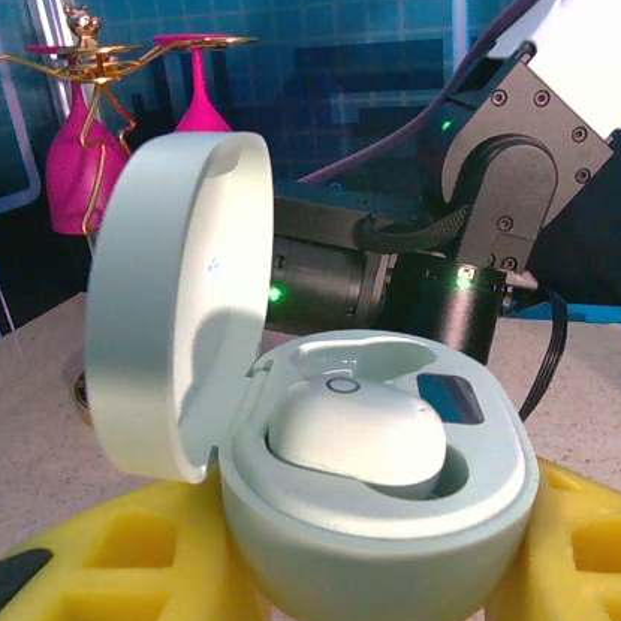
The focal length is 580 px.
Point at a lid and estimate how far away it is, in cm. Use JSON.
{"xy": [168, 311], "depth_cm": 5.3}
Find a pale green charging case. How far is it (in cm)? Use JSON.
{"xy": [377, 534], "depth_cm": 5.7}
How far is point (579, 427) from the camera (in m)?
0.458
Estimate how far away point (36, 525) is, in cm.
40.0
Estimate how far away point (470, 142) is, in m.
0.232
